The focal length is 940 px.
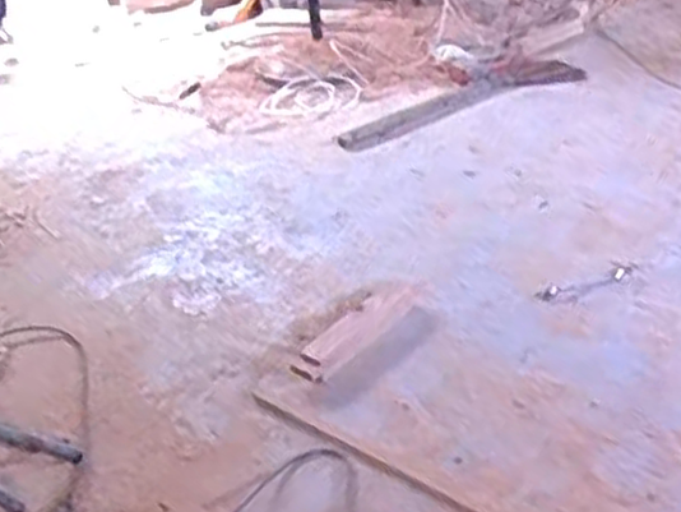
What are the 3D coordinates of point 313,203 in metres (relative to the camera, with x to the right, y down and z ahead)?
(-0.069, -0.130, 2.365)

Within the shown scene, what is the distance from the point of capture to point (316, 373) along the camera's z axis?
69.69 inches

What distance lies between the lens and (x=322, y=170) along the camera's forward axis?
2.526 m

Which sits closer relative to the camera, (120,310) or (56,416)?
(56,416)

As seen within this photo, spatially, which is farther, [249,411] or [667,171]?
[667,171]

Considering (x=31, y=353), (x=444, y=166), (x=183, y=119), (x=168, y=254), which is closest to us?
(x=31, y=353)

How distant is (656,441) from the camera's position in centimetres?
154.3

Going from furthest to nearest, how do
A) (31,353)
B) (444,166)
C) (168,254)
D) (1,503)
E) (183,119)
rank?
(183,119) → (444,166) → (168,254) → (31,353) → (1,503)

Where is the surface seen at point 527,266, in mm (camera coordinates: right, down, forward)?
(402, 23, 2028)

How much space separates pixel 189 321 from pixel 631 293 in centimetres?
90.5

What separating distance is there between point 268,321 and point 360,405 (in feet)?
1.031

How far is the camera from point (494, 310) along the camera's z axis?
6.230ft

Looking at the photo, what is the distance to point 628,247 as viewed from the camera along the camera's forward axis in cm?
205.7

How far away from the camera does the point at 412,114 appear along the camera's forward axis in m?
2.751

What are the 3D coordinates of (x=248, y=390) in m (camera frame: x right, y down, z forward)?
(-0.173, 0.250, 1.733)

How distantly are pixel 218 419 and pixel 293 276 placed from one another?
0.470 m

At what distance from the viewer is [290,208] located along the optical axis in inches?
91.27

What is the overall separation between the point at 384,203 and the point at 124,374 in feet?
2.782

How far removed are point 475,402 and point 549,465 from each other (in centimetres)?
19.8

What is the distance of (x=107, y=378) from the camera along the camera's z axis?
1.775 metres

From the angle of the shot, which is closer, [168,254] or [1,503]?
[1,503]

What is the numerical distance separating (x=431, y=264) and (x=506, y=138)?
25.54 inches

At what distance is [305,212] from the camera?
2.320m
